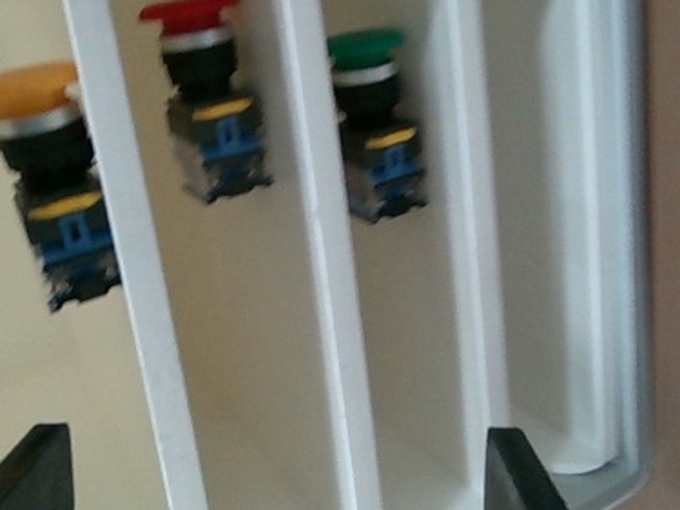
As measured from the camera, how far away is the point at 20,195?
0.749ft

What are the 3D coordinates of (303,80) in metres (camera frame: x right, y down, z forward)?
(-0.012, -0.056, 0.224)

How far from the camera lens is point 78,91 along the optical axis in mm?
219

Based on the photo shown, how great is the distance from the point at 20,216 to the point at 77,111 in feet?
0.124

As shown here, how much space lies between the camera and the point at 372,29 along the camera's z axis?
291 mm

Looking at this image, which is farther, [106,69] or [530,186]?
[530,186]

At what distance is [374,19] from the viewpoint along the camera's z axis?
0.295 metres

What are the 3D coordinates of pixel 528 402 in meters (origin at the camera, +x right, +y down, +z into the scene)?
(0.099, 0.077, 0.380)

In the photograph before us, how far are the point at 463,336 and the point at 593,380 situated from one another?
0.079 metres

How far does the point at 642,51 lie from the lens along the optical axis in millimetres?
293

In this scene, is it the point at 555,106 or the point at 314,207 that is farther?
the point at 555,106

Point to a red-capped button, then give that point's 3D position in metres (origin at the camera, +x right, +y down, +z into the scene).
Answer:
[198, 102], at (-0.054, -0.058, 0.265)

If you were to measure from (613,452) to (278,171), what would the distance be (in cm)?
21.2

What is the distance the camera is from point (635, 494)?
0.360m

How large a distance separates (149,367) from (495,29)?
217 millimetres

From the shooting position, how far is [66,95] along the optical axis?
0.713 ft

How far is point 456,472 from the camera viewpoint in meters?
0.337
